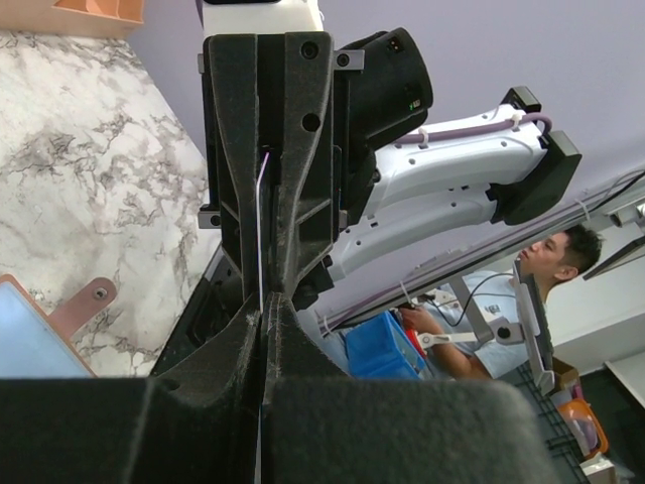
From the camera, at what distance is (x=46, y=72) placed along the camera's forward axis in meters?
0.426

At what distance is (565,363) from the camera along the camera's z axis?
2.708 meters

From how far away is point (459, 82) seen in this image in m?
0.709

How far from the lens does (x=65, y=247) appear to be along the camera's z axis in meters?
0.341

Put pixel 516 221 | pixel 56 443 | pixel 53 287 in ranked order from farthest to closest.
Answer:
1. pixel 516 221
2. pixel 53 287
3. pixel 56 443

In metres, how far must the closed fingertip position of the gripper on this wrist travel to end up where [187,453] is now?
0.105

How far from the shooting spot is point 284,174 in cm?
17.4

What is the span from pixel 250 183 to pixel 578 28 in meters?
0.719

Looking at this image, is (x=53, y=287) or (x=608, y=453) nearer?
(x=53, y=287)

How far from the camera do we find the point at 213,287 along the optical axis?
0.523m

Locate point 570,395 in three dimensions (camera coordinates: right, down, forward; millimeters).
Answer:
(1376, 858, 2522)

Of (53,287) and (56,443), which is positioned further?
(53,287)

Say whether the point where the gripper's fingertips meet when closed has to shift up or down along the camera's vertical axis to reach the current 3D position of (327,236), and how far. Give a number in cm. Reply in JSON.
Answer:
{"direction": "up", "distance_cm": 2.3}

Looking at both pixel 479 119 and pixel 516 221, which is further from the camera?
pixel 516 221

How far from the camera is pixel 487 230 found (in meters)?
0.827

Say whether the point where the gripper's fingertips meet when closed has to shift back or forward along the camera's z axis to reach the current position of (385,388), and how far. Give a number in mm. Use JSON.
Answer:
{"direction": "back", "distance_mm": 114}

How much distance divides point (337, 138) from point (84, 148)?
31.8 cm

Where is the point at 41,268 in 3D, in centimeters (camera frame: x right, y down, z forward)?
(-21.1, 2.0, 30.9)

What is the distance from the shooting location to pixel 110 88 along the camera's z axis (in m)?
0.533

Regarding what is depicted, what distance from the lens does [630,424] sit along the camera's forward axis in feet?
8.361

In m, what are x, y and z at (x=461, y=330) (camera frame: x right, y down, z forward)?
(0.479, 0.309, 1.563)

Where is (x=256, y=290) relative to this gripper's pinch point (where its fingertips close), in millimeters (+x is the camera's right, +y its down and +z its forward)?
(-4, -3, 3)

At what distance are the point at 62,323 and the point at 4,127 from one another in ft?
0.567

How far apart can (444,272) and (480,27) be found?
0.413 meters

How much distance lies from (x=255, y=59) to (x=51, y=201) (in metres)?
0.258

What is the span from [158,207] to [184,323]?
0.151 meters

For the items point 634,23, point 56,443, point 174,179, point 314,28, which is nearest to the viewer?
point 56,443
